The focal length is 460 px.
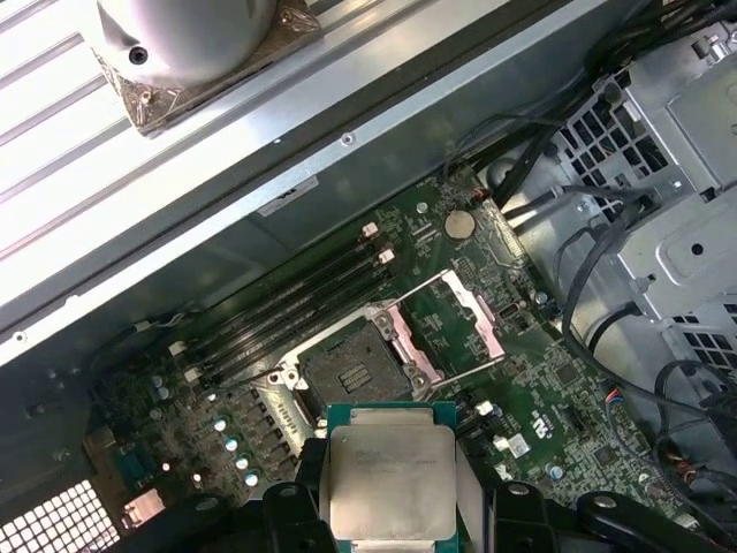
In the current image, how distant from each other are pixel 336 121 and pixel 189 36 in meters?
0.196

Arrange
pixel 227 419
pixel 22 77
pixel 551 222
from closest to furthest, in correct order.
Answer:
1. pixel 227 419
2. pixel 551 222
3. pixel 22 77

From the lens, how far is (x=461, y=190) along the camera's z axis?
1.030 ft

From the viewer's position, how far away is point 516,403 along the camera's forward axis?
0.303 m

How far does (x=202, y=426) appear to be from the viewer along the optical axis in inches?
12.03

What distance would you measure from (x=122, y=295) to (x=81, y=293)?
52mm

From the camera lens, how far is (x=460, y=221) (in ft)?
1.007

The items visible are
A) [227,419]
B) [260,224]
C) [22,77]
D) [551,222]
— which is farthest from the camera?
[22,77]

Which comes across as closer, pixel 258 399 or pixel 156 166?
pixel 258 399

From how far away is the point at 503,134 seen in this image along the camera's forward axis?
32.3 cm

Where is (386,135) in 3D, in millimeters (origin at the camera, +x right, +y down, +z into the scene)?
(8, -55, 173)

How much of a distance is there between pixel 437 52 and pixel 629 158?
161 mm

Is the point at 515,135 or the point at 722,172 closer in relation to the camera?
the point at 722,172

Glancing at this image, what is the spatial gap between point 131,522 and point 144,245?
0.202 meters

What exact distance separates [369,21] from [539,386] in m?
0.294

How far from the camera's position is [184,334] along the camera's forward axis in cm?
30.8

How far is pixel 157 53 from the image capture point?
1.003 feet

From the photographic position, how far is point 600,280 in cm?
32.1

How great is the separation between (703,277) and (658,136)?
0.075 metres

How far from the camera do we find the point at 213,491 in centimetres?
30.3

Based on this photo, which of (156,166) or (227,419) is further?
(156,166)

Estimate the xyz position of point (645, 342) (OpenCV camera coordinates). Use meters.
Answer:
(0.196, 0.043, 0.318)

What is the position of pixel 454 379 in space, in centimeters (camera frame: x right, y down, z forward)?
(5.9, 6.5, 30.3)
